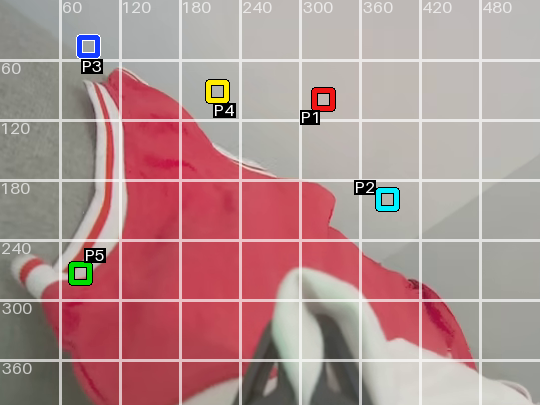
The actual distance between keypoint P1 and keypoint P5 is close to 16.3 inches.
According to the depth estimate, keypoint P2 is 26.3 inches from the camera.
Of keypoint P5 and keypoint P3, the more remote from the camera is keypoint P3.
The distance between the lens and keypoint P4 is 21.1 inches.
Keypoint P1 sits 21.9 inches from the camera.
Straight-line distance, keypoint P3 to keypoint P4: 5.1 inches.
